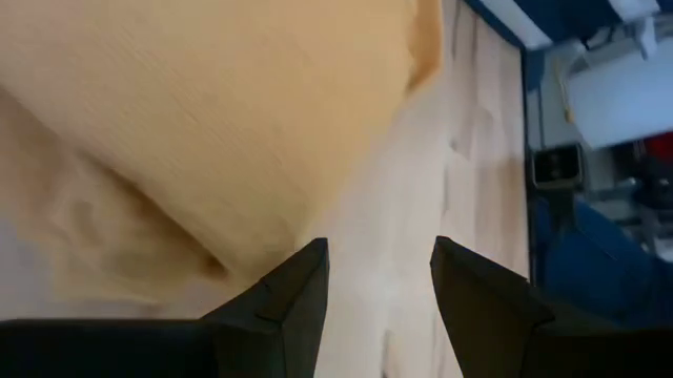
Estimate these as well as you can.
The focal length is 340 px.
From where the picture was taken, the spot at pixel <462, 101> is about 31.0 cm away.
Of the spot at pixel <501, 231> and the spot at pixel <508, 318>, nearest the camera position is the spot at pixel <508, 318>.
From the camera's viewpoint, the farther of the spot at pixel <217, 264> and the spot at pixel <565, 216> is the spot at pixel <565, 216>.
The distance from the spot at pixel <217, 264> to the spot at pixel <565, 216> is 34.7 cm.
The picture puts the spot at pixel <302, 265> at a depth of 8.0 cm.
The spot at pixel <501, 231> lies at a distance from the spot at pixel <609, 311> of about 38.5 cm.
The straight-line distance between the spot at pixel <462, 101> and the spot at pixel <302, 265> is 27.8 cm.
